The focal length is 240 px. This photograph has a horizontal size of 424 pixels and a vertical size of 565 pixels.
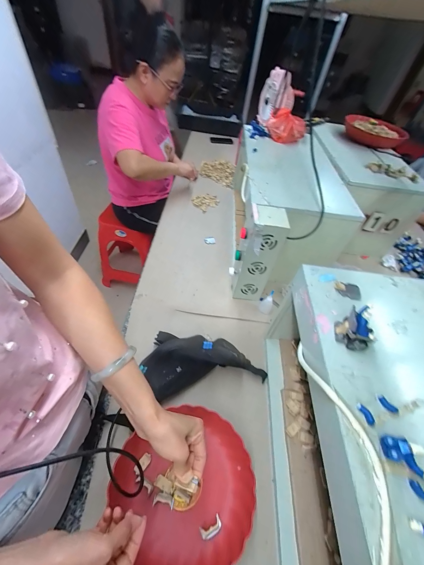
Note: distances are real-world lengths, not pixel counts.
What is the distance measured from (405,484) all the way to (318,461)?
0.871 feet

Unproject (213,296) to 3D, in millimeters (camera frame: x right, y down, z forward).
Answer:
(4, 44, 748)

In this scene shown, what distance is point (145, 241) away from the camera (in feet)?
4.455

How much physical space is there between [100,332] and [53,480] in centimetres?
19.5

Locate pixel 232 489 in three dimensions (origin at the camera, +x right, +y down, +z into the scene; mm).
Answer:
(38, 385, 449)

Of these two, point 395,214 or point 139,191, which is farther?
point 139,191

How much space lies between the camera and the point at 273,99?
1.581 metres

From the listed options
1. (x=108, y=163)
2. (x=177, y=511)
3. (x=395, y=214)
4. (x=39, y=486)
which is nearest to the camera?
(x=39, y=486)

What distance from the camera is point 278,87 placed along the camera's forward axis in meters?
1.488

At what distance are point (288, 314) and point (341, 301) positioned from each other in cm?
23.0

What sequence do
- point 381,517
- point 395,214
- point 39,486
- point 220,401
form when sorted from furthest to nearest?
1. point 395,214
2. point 220,401
3. point 39,486
4. point 381,517

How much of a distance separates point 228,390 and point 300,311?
27.3 centimetres

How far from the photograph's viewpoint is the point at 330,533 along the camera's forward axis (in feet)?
1.384

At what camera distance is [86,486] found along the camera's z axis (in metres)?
0.438

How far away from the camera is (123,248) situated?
1.837m

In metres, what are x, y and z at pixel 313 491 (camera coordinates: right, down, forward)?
(0.195, 0.401, 0.462)

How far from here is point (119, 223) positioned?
4.327ft

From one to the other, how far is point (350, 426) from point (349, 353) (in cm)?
10.0

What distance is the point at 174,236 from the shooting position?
3.098 feet

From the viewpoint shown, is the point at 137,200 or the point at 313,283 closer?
the point at 313,283

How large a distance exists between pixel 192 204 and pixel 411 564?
110.5cm

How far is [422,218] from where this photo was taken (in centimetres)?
124.2

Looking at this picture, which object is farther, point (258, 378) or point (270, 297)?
point (270, 297)
